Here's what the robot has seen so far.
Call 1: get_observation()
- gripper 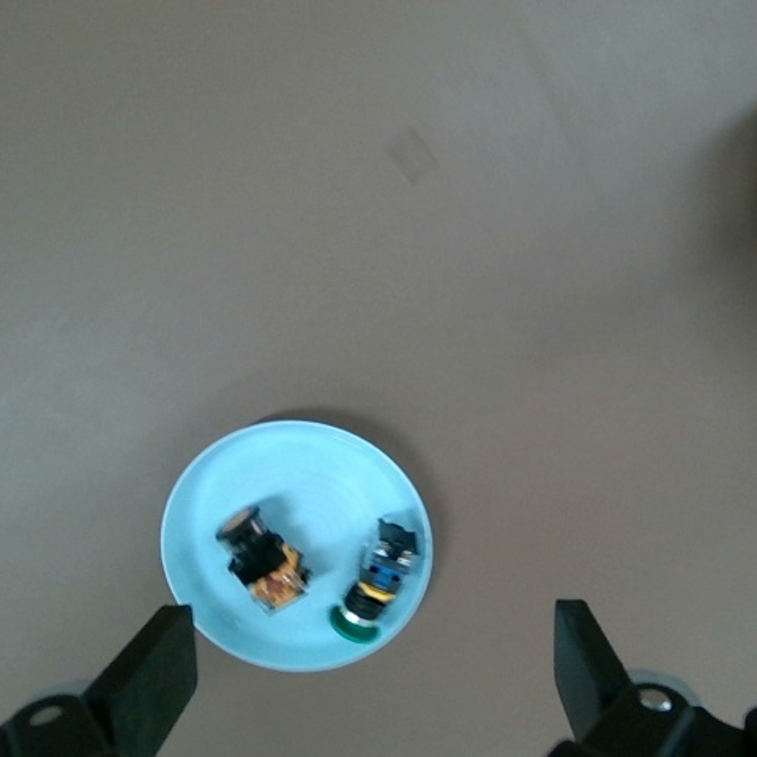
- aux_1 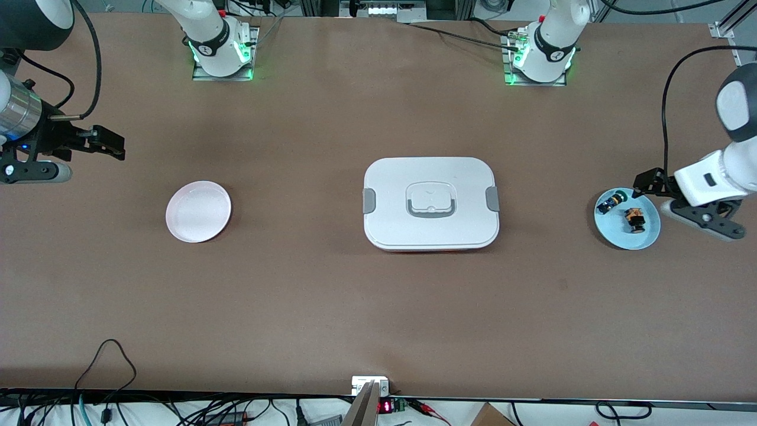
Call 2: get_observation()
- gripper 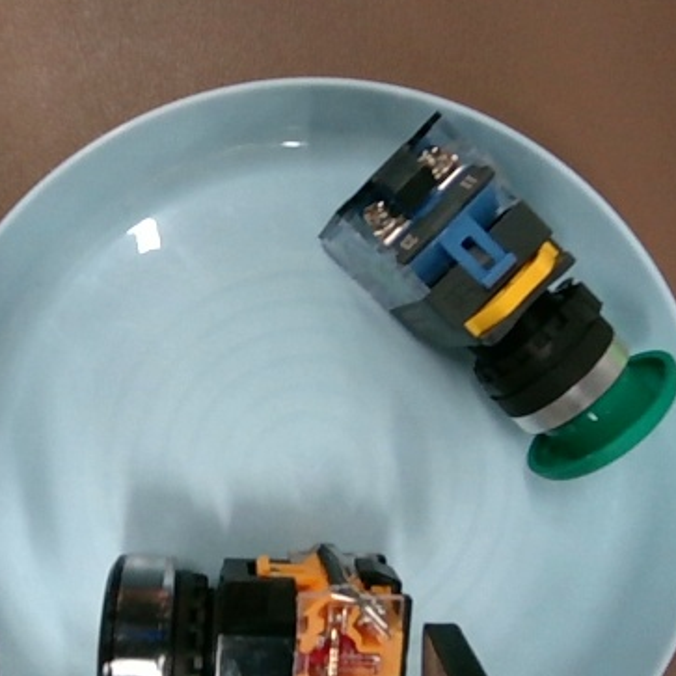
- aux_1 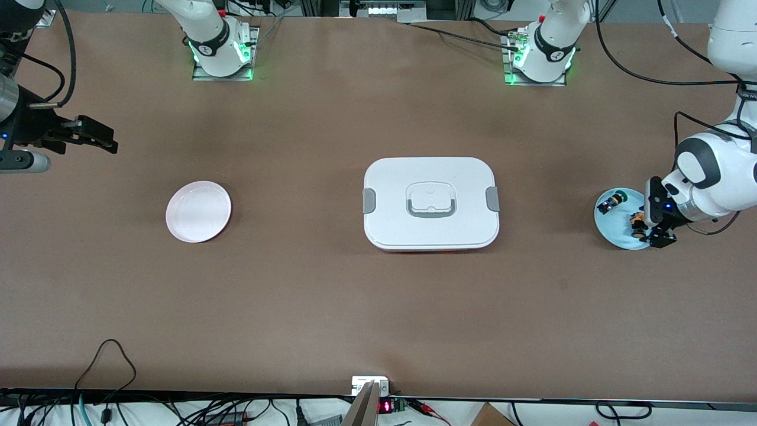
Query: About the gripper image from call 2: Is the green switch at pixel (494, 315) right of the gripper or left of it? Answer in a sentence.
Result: Measured against the claw, the green switch at pixel (494, 315) lies right.
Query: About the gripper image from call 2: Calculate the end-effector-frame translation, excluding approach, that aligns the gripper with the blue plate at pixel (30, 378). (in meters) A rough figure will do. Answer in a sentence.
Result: The gripper is lined up with the blue plate at pixel (30, 378) once it moves 0.05 metres to the left and 0.06 metres up.
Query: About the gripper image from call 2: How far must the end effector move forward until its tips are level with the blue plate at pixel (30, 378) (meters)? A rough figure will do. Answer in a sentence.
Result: Looking down the gripper's axis, the fingertips are behind the blue plate at pixel (30, 378) by 0.02 metres.
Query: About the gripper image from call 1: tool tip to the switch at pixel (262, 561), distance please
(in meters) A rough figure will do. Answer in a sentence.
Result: From the end effector fingertips to the switch at pixel (262, 561) it is 0.27 metres.
